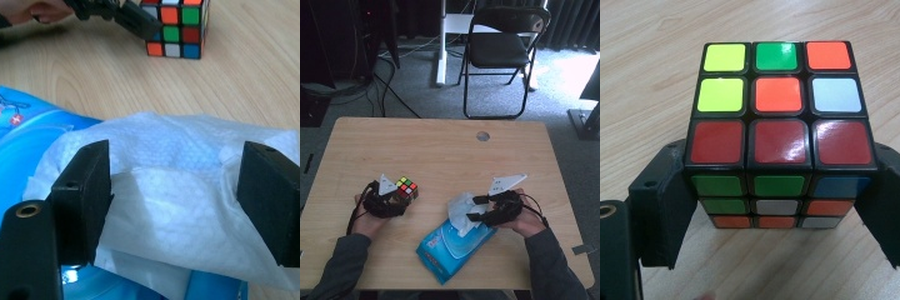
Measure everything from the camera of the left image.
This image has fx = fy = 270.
(1) How far away does pixel (273,50) sit from the point where this was shot?
Solution: ~26.6 centimeters
(2) Is pixel (9,175) further back in the scene than pixel (271,114)? (yes/no)
Solution: no
(3) How far does pixel (15,157) lie from the point of view of this shot?
Solution: ~15.6 centimeters
(4) Is pixel (101,72) or is pixel (246,199) the farther one from the camera?
Solution: pixel (101,72)
